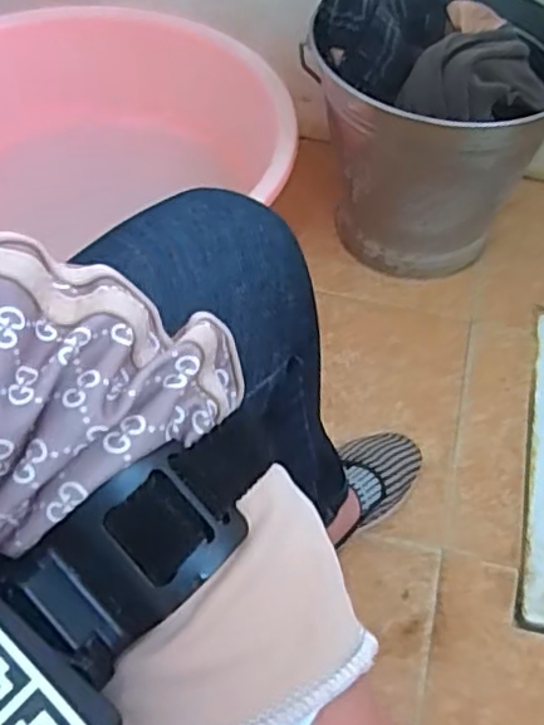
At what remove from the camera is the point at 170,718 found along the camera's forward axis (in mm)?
194

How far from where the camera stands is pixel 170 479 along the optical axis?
0.195 metres

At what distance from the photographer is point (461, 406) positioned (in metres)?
0.827

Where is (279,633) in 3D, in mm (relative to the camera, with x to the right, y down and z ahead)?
(3, 67, 194)

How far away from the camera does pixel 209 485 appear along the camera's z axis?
20.2cm

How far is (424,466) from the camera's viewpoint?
79.1 centimetres

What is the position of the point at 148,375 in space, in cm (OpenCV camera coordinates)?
(-3.2, 0.2, 19.6)

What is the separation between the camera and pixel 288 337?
39.3 centimetres

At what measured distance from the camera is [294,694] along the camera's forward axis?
7.52 inches

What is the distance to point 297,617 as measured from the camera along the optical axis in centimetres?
19.7

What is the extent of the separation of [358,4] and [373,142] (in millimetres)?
153

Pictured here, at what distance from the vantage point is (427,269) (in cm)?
94.0

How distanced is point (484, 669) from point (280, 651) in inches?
21.48

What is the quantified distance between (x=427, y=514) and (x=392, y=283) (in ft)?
1.030

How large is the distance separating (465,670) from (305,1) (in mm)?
815

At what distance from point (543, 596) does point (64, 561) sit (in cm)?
62.0

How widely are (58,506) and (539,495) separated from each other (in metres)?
0.678

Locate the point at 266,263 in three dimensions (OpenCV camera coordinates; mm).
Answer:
(-2, -52, 374)
